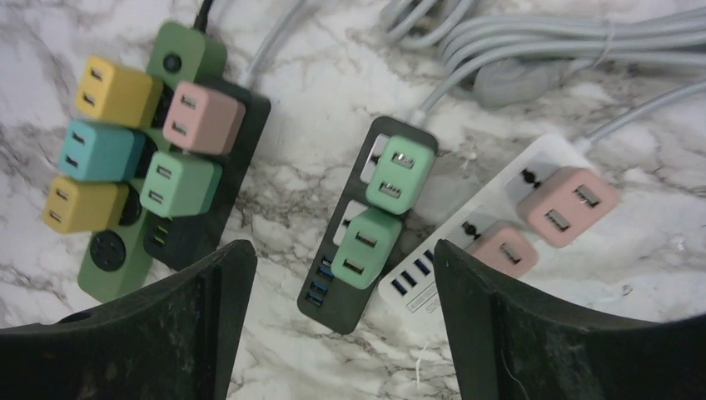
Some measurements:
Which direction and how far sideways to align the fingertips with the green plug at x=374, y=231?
Right by 0.6 in.
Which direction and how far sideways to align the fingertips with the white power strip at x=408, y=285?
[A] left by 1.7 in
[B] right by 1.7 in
B
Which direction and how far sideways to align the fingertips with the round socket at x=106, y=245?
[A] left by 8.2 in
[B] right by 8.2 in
A
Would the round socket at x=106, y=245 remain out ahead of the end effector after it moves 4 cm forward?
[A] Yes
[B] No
A
